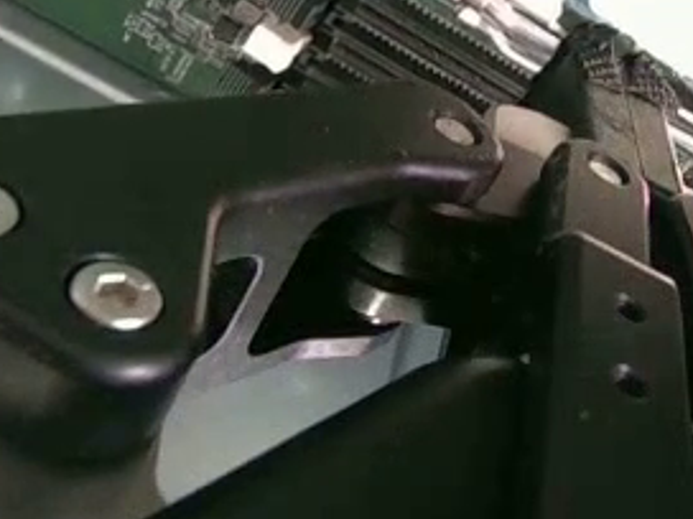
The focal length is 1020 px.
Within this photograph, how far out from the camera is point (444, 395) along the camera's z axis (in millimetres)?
83

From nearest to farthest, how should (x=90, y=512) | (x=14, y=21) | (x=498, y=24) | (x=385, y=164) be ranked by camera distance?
(x=90, y=512) < (x=385, y=164) < (x=498, y=24) < (x=14, y=21)

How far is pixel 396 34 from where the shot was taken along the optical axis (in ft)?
0.615

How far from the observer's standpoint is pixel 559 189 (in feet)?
0.359

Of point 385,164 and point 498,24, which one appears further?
point 498,24

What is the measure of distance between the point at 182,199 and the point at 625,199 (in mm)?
53

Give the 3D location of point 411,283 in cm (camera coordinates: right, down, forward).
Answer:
(0.7, 0.3, 11.0)

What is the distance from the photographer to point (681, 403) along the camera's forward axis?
8.1cm

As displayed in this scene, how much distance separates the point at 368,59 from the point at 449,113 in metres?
0.084

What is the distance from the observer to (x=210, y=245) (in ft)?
0.270

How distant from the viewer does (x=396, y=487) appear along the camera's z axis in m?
0.073

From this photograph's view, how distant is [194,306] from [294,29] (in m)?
0.111

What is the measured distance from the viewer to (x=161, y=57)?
207 mm

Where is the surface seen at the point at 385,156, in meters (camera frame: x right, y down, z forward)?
(0.004, -0.010, 0.101)

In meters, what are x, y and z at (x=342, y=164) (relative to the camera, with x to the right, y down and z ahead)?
(0.000, -0.009, 0.097)

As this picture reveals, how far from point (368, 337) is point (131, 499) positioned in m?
0.039

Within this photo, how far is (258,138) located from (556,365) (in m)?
0.035

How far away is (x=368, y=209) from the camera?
106mm

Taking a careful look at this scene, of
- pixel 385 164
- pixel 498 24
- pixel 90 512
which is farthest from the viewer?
pixel 498 24

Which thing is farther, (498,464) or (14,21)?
(14,21)

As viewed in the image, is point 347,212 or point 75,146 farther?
point 347,212

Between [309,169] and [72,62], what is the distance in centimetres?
12.6

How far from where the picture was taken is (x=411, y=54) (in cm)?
19.1
